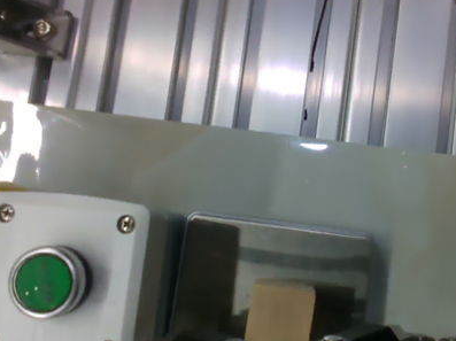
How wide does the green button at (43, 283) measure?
2.3 centimetres

